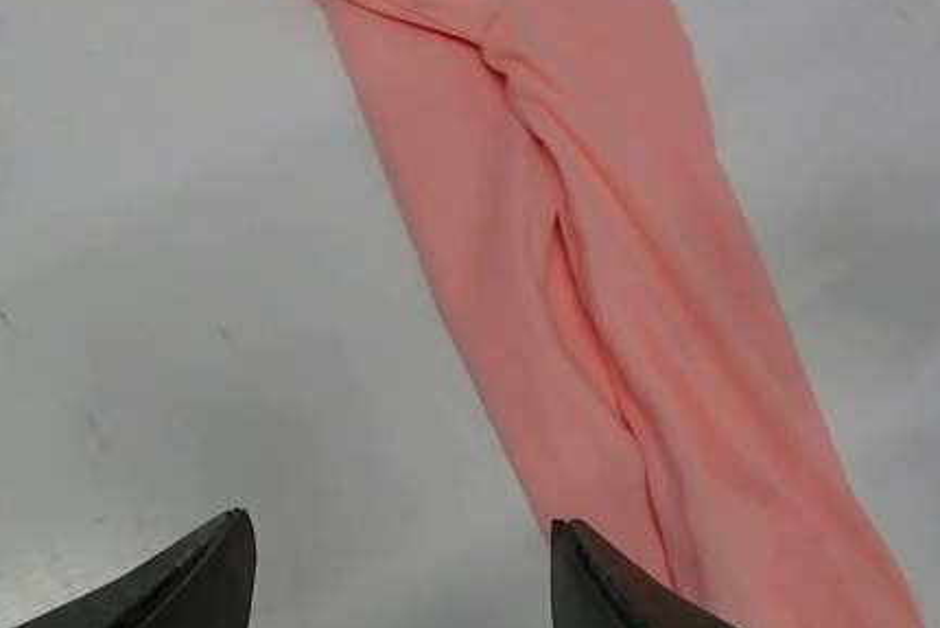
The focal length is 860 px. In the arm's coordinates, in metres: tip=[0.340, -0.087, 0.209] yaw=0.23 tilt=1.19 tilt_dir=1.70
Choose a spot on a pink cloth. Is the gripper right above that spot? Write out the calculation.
Pink cloth: at (514, 49)
Where the gripper would land: (300, 623)
Gap right in the image ~ 0.088 m
Gap up in the image ~ 0.277 m
Image right, in the arm's axes = (cos(yaw), sin(yaw)) = (cos(0.23), sin(0.23)) = (0.974, 0.228)
Image up, in the arm's axes = (-sin(yaw), cos(yaw)) = (-0.228, 0.974)
Move = gap right * image right + gap up * image up = 0.088 * (0.974, 0.228) + 0.277 * (-0.228, 0.974) = (0.023, 0.290) m
New position = tip + move = (0.340, -0.087) + (0.023, 0.290) = (0.363, 0.203) m
Length of the move = sqrt(0.023**2 + 0.290**2) = 0.291 m
Lined up (within 0.02 m)? 0.291 >= 0.02, so no
